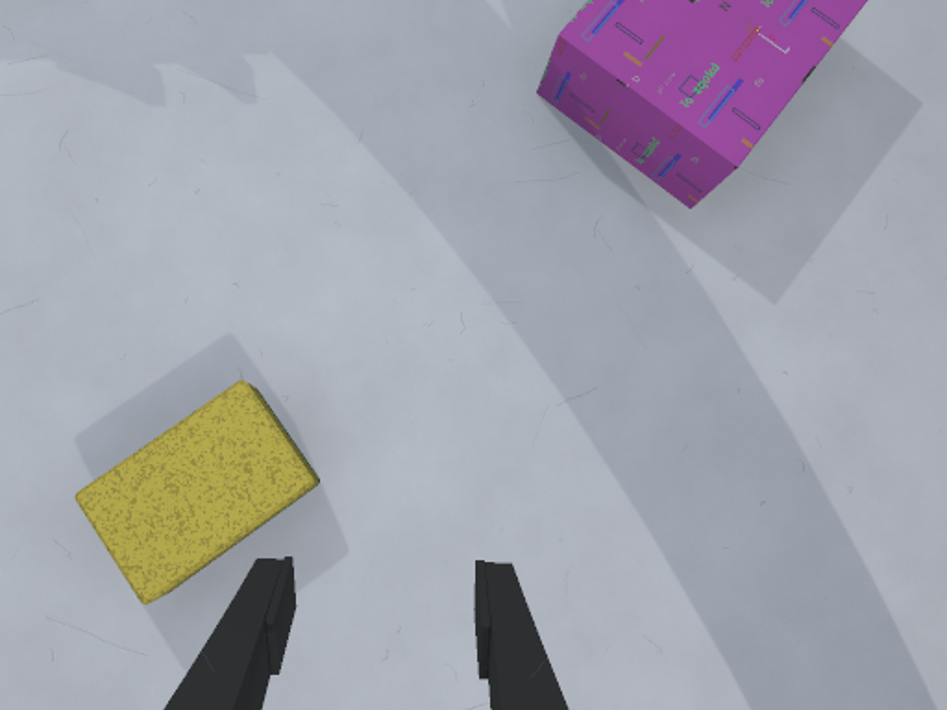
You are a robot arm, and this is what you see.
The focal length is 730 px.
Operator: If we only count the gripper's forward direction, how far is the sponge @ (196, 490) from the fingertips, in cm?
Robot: 16.5 centimetres
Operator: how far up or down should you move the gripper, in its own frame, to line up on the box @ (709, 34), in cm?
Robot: up by 11.0 centimetres
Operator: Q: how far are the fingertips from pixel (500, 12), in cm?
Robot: 36.4 centimetres
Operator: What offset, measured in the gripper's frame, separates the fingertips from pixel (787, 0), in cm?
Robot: right by 18.2 centimetres, up by 12.5 centimetres, forward by 28.3 centimetres
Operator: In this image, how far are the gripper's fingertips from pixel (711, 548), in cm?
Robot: 27.6 centimetres
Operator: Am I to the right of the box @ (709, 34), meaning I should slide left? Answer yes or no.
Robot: no
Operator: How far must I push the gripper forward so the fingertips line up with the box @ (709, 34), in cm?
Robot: 27.1 centimetres
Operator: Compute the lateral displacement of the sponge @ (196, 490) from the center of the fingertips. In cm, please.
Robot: left by 9.7 centimetres
